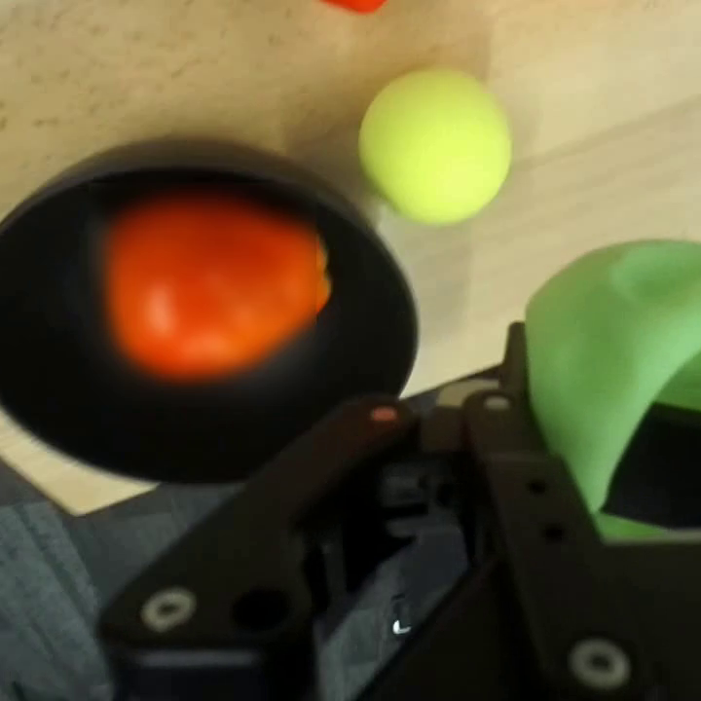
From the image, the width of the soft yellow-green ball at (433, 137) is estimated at 5.7 centimeters.
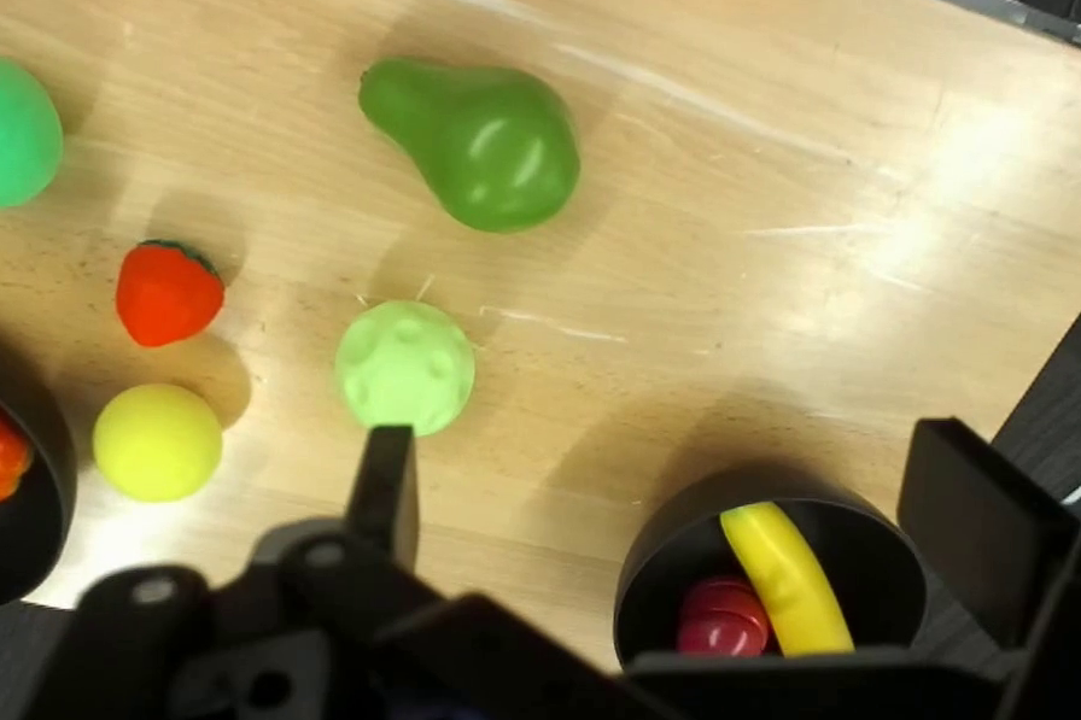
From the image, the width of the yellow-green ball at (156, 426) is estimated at 5.9 centimeters.
